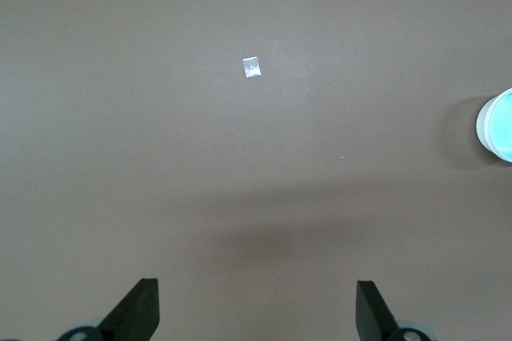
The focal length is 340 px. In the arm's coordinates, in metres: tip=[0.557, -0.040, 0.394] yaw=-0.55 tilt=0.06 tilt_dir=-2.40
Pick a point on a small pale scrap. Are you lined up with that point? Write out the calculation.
Small pale scrap: pixel (251, 63)
Going straight down, the gripper lands at: (278, 162)
Offset right in the image: about -0.039 m
Offset up in the image: about 0.161 m
Image right, in the arm's axes = (cos(yaw), sin(yaw)) = (cos(-0.55), sin(-0.55)) = (0.853, -0.523)
Image up, in the arm's axes = (-sin(yaw), cos(yaw)) = (0.523, 0.853)
Move = offset right * image right + offset up * image up = -0.039 * (0.853, -0.523) + 0.161 * (0.523, 0.853) = (0.051, 0.158) m
Target = tip + move = (0.557, -0.040) + (0.051, 0.158) = (0.608, 0.118) m
Length of the move = sqrt(0.051^2 + 0.158^2) = 0.166 m
Lined up (within 0.02 m)? 0.166 >= 0.02, so no
